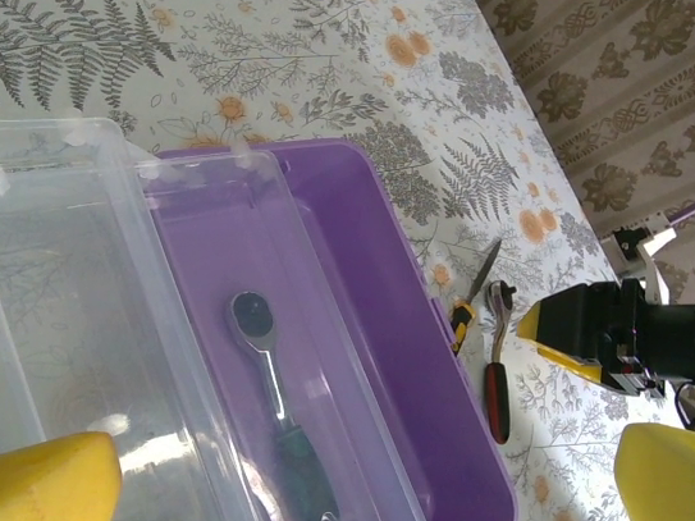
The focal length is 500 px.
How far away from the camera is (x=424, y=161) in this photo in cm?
48.4

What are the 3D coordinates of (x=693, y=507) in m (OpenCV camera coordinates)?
(0.051, 0.037, 0.071)

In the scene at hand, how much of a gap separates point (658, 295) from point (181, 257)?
1.137ft

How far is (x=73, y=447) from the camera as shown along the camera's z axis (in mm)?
84

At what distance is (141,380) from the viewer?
272mm

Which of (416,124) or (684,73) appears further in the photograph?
(684,73)

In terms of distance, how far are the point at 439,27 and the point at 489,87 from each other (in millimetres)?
94

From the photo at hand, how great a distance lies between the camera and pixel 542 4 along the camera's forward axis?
671mm

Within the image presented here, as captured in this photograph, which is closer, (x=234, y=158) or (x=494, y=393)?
(x=234, y=158)

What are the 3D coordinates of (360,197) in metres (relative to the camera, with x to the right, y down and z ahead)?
(0.009, -0.042, 0.340)

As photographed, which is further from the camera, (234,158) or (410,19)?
(410,19)

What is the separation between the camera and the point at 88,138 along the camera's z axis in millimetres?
172

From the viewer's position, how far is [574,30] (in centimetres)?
64.8

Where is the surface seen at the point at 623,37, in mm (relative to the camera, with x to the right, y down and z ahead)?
(341, -274, 607)

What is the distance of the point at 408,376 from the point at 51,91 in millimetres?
287

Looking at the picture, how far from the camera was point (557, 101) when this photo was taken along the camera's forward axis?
2.252 ft

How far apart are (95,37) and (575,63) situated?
58.1 centimetres

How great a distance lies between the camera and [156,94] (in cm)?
34.2

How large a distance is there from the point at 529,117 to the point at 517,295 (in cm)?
27.6

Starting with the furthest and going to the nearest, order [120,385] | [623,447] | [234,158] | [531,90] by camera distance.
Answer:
[531,90] → [120,385] → [234,158] → [623,447]

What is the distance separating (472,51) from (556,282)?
30.4 cm

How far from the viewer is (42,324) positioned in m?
0.255

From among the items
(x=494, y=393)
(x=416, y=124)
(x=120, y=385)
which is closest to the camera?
(x=120, y=385)
